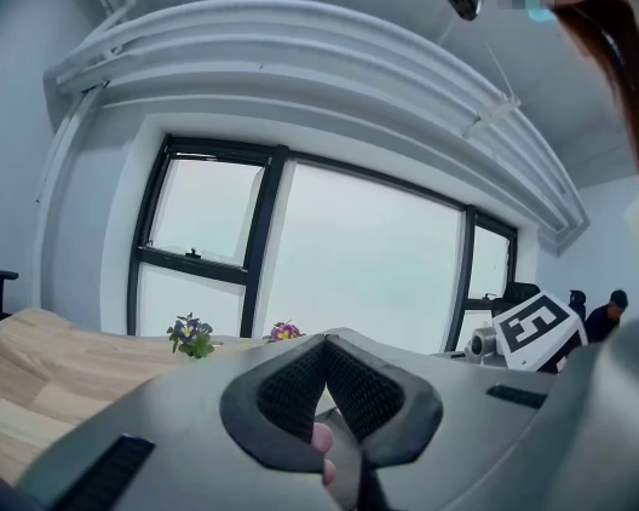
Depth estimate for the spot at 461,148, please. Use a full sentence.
The estimated depth of the spot at 461,148 from the camera is 98 cm.
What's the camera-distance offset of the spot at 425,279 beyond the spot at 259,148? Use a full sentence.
Along the optical axis, the spot at 425,279 is offset behind the spot at 259,148 by 23 cm.
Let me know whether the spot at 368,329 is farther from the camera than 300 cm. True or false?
False
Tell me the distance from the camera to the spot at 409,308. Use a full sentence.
The distance from the camera to the spot at 409,308 is 130 cm.
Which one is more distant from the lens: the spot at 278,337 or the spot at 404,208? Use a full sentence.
Measured from the camera, the farther of the spot at 278,337 and the spot at 404,208 is the spot at 404,208.
